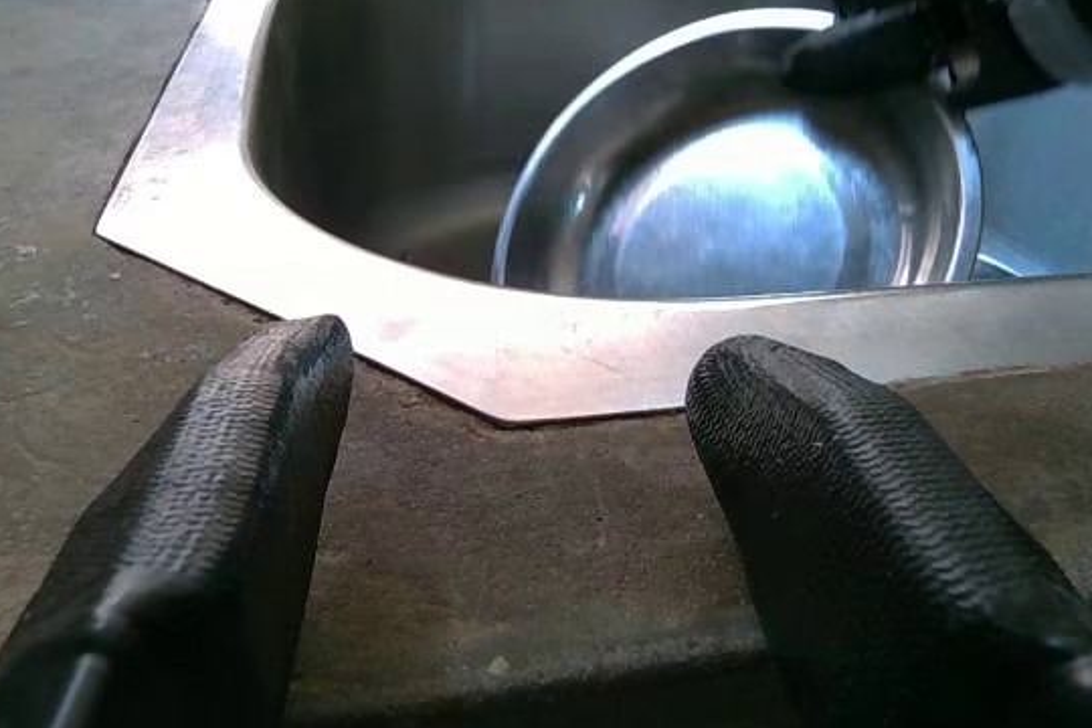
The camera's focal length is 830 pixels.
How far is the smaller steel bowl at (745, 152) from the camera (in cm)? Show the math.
Actual span ≈ 13.9 cm
Edges: (530, 160), (973, 145)
Span in the image = √((973 - 530)² + (160 - 145)²) = 443 px
Depth = focal length · actual span / span in the image = 830 · 13.9 / 443 = 26.0 cm
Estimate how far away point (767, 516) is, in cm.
8.7
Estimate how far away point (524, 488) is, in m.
0.109
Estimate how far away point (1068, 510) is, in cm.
10.5
